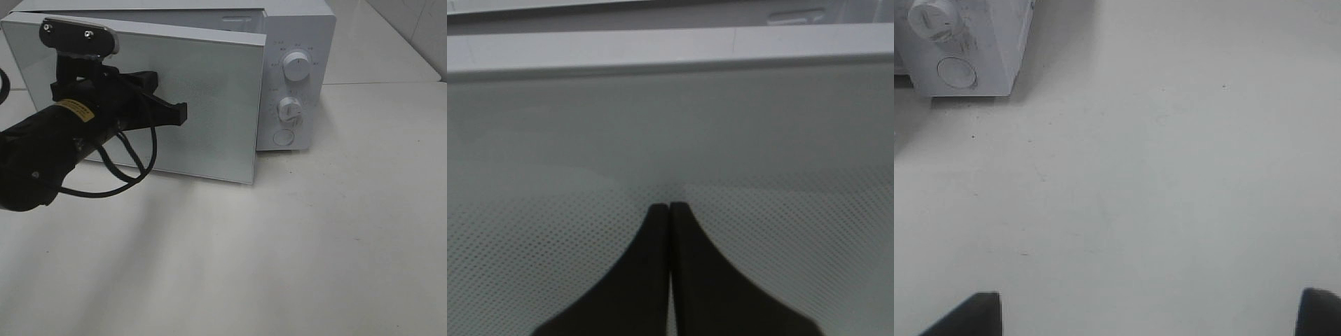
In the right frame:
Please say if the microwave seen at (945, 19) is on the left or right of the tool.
Left
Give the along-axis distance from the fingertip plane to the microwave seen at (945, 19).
Around 13.9 inches
